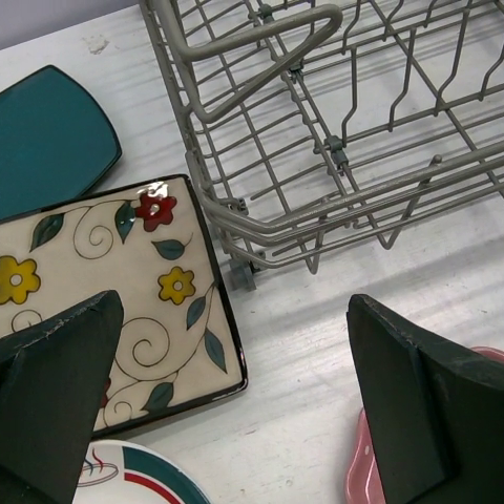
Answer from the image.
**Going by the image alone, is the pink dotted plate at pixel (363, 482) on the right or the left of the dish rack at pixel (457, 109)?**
left

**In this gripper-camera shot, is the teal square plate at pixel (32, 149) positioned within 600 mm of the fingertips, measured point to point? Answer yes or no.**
yes

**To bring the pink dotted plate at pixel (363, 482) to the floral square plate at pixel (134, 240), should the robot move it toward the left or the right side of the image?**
left

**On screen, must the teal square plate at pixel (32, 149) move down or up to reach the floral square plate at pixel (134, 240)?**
down

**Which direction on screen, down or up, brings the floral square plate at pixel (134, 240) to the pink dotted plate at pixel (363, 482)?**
down

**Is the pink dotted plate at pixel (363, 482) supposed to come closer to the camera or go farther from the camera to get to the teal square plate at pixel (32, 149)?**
farther

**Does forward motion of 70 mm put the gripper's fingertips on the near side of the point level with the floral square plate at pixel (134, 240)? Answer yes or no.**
yes

